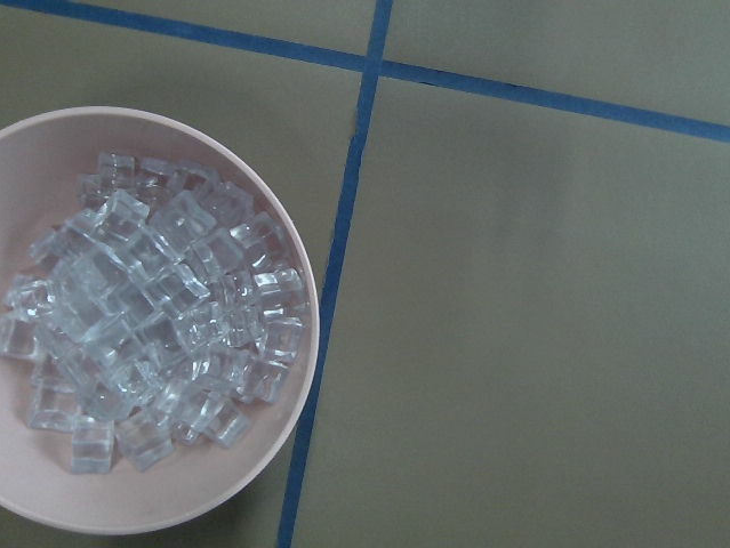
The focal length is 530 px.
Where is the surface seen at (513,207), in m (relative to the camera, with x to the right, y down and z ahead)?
(0.095, -0.043, 0.339)

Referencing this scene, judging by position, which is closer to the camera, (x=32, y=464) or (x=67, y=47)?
(x=32, y=464)

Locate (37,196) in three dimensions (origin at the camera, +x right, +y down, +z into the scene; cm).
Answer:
(-17.8, -4.2, 28.7)

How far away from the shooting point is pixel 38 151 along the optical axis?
260 millimetres

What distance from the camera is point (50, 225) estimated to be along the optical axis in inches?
11.86

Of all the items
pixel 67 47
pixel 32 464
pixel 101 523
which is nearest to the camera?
pixel 101 523

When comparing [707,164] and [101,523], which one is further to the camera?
[707,164]

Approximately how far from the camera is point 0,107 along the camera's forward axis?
334mm

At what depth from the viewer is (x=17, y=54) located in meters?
0.332

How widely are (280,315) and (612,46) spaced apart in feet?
0.877

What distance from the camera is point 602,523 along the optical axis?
0.350 m

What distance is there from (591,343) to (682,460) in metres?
0.101

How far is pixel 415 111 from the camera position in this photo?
1.100 feet

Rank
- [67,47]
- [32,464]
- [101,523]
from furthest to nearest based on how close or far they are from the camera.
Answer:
1. [67,47]
2. [32,464]
3. [101,523]

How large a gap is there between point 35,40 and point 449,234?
11.40 inches

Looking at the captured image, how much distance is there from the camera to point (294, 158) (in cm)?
33.6

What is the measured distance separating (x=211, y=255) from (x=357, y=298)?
0.100m

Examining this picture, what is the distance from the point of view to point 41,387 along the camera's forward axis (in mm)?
295

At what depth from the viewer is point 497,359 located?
0.344 metres

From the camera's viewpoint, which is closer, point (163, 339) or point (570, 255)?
point (163, 339)

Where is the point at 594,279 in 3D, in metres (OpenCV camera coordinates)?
(0.149, 0.003, 0.342)

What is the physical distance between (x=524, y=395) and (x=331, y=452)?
0.132 m

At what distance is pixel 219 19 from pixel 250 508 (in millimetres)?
316
